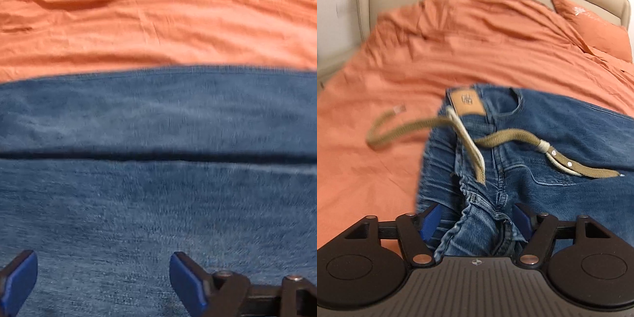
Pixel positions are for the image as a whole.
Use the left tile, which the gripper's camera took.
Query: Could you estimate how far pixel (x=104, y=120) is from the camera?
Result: Approximately 358 mm.
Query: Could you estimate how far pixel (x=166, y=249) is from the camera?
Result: Approximately 214 mm.
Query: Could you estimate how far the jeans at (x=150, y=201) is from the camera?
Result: Approximately 243 mm.
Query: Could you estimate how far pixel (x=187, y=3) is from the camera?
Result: Approximately 673 mm.
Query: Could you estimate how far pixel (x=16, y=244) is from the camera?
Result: Approximately 227 mm.
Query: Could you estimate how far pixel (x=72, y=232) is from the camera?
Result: Approximately 229 mm.
